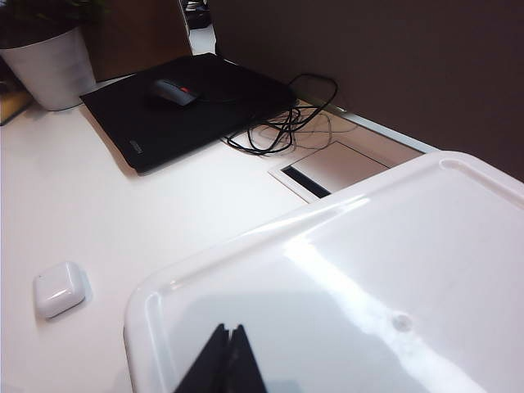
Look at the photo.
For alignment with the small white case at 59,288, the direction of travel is left.
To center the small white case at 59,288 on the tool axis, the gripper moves 0.189 m left and 0.175 m down.
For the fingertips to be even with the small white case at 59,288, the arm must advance 0.186 m.
